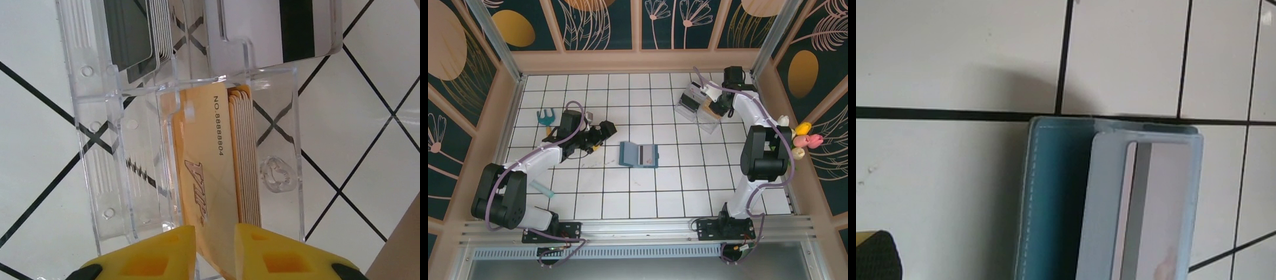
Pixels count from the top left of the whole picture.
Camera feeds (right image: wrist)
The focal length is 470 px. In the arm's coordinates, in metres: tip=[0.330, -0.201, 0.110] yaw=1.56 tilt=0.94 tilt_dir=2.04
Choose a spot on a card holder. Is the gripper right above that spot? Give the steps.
Card holder: pixel (1051, 247)
Spot straight below the gripper: (892, 169)
Offset right in the picture ≈ 0.047 m
Offset up in the picture ≈ -0.035 m
Picture right, in the arm's axes = (cos(yaw), sin(yaw)) = (cos(1.56), sin(1.56)) = (0.011, 1.000)
Picture up, in the arm's axes = (-sin(yaw), cos(yaw)) = (-1.000, 0.011)
Move = offset right × picture right + offset up × picture up = 0.047 × (0.011, 1.000) + (-0.035) × (-1.000, 0.011) = (0.036, 0.047) m
Goal = tip + move = (0.330, -0.201) + (0.036, 0.047) = (0.366, -0.154) m
Distance to move = √(0.036² + 0.047²) = 0.059 m
Lined up (within 0.02 m)? 0.059 ≥ 0.02, so no
